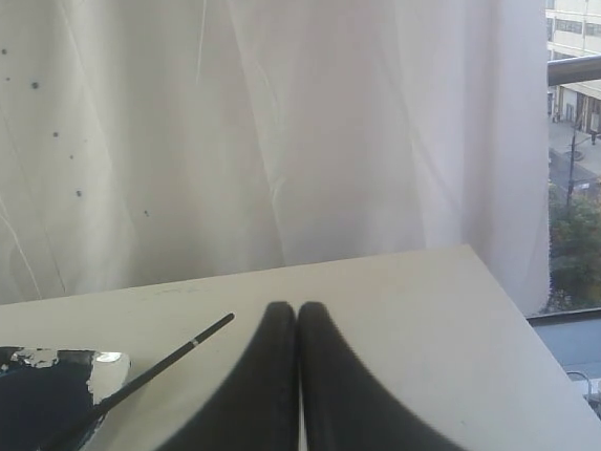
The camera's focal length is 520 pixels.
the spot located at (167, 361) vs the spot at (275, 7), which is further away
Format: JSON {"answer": "spot at (275, 7)"}
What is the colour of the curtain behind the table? The curtain is white.
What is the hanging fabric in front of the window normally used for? Blocking light and providing privacy
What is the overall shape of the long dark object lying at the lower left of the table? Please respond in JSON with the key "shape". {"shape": "thin rod"}
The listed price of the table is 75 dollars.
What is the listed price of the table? The listed price of the table is 75 dollars.
